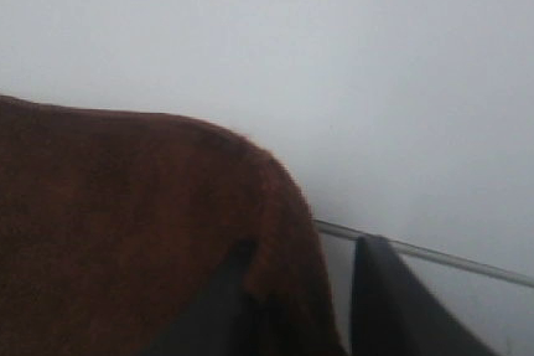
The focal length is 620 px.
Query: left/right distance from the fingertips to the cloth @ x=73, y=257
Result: Left by 7.3 cm
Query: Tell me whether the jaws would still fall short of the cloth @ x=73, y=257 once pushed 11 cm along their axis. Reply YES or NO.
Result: NO
